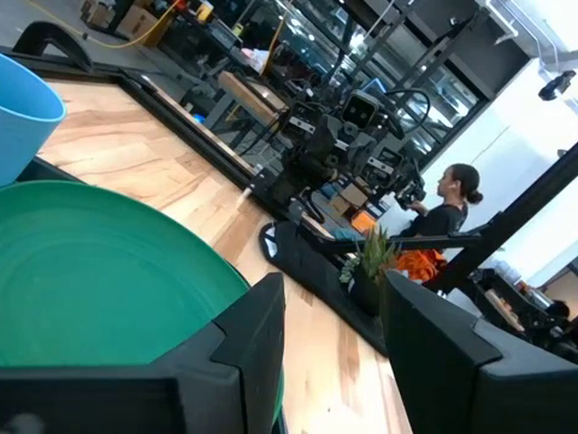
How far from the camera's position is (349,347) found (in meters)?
0.557

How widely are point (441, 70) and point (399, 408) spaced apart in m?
4.545

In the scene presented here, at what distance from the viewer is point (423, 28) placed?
4.277 metres

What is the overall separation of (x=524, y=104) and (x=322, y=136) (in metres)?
4.780

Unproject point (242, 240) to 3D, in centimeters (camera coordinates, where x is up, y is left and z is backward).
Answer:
(-3.5, 6.9, -58.8)

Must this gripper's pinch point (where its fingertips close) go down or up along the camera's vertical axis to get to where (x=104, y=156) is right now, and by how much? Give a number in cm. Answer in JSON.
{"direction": "up", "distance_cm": 9.7}

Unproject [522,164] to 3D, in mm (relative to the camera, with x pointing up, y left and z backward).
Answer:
(613, -2731, -4500)

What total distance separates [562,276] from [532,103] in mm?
1965

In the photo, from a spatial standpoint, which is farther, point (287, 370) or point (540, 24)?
point (540, 24)

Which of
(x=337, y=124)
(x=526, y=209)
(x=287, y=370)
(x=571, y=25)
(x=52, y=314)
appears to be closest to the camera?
(x=52, y=314)

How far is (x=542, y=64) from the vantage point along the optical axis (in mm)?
4273

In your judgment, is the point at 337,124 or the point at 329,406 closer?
the point at 329,406

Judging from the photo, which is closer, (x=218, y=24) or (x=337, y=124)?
(x=337, y=124)

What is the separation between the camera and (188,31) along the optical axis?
4.150 meters

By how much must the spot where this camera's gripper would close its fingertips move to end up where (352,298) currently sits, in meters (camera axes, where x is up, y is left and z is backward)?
(-0.122, -0.098, -0.567)

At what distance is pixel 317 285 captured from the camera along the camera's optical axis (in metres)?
0.621

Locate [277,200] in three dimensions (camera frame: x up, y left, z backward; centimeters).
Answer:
(3.2, 2.2, -77.0)

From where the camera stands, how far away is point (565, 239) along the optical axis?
12.876ft

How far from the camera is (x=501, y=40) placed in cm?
431.4

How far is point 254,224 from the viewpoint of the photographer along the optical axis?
0.671 metres

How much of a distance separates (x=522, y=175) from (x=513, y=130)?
0.532 m

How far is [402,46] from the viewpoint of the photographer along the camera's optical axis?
14.067 ft

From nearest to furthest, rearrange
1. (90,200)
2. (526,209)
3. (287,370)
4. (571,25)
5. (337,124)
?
(90,200) → (287,370) → (337,124) → (526,209) → (571,25)

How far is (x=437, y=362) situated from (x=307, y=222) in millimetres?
726

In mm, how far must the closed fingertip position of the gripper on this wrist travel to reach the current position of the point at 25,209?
281

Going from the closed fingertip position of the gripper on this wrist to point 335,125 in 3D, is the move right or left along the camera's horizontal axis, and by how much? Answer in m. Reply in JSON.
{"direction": "right", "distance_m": 0.059}

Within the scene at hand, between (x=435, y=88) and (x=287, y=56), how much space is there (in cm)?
171.4
